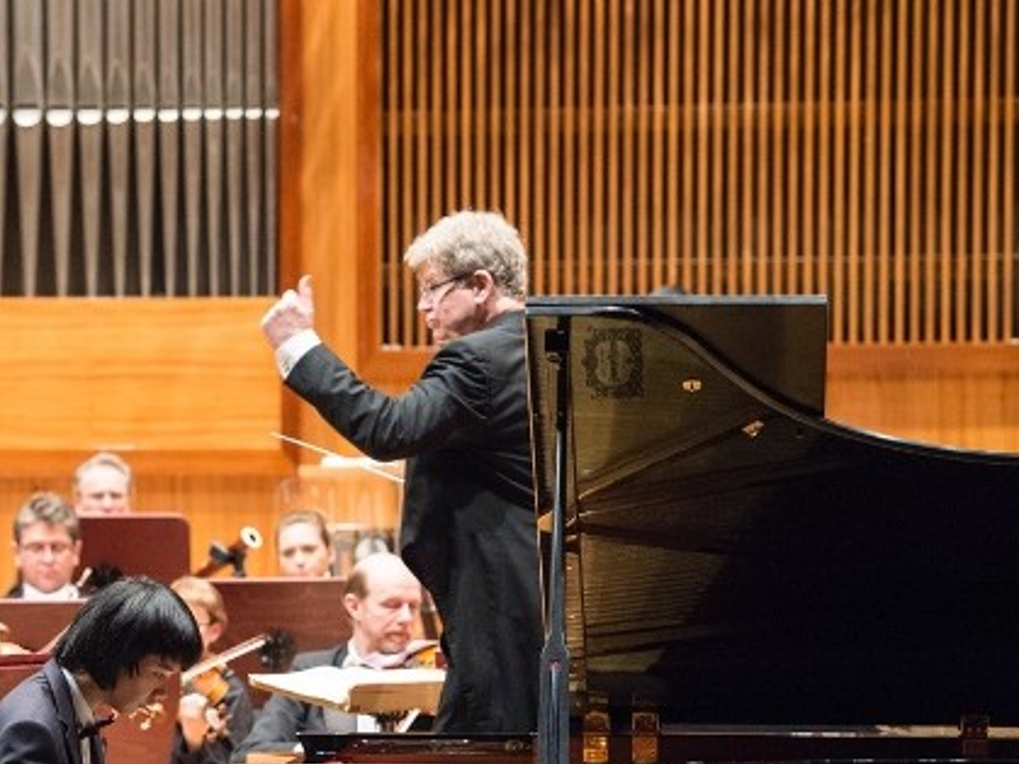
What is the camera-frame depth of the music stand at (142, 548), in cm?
1365.6
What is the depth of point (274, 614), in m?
12.42
